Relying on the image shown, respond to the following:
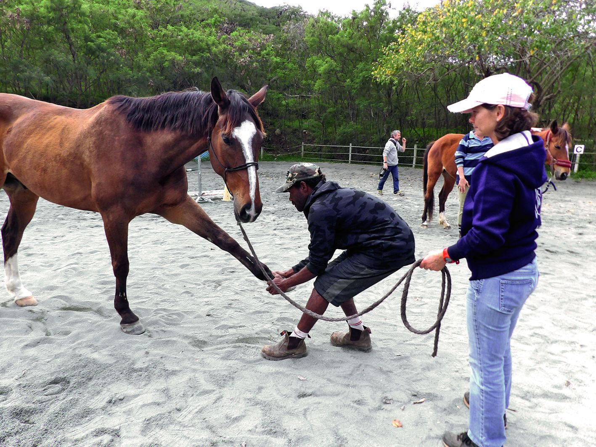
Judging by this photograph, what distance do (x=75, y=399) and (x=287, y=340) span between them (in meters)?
1.36

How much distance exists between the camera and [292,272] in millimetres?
2943

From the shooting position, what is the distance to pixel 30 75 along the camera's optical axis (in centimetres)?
1611

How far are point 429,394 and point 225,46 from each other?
22392 mm

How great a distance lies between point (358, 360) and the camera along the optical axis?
2844 millimetres

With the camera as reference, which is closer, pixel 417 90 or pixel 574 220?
pixel 574 220

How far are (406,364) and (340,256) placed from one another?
901mm

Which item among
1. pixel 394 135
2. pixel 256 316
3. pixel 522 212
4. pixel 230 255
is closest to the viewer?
pixel 522 212

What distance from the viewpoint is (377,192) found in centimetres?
1102

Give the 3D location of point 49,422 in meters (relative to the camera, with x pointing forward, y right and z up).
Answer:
(2.12, -1.35, -1.09)

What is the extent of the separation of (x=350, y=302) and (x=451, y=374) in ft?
2.73

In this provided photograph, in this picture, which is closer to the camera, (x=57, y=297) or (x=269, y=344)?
(x=269, y=344)

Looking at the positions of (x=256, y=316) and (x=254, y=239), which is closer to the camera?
(x=256, y=316)

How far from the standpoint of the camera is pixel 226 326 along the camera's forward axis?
332cm

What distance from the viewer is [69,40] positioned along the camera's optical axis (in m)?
17.8

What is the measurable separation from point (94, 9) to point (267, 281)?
21842mm

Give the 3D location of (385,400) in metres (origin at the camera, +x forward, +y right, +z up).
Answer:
(2.37, 0.53, -1.08)

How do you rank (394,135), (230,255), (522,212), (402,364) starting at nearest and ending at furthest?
1. (522,212)
2. (402,364)
3. (230,255)
4. (394,135)

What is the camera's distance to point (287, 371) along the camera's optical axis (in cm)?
267

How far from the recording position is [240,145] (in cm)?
262

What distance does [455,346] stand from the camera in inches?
119

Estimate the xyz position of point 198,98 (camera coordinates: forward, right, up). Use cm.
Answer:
(295, -75, 95)

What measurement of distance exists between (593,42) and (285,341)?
1289 centimetres
